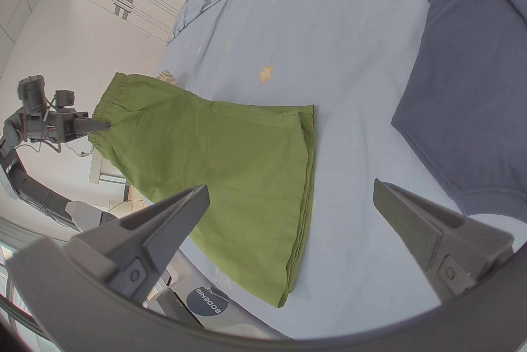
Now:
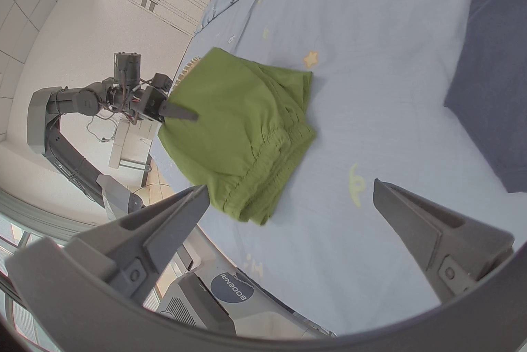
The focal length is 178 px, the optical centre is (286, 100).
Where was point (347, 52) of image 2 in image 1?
[299, 67]
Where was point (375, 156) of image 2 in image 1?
[324, 176]
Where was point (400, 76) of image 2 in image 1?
[349, 92]
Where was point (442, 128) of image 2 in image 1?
[392, 148]
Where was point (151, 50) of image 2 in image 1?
[126, 59]
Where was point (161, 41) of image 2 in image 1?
[135, 50]
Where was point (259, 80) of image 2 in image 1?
moved
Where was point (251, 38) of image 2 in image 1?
[215, 51]
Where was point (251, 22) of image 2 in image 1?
[216, 33]
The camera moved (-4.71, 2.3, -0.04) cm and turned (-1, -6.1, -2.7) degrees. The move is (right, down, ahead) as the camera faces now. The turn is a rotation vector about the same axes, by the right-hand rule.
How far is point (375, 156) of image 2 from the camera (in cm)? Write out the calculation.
In image 1: (324, 176)
Lens distortion: too large to triangulate
Depth by eye ≈ 20.1 cm
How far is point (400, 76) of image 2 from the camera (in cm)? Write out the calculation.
In image 1: (349, 92)
Lens distortion: too large to triangulate
Depth by eye ≈ 21.3 cm
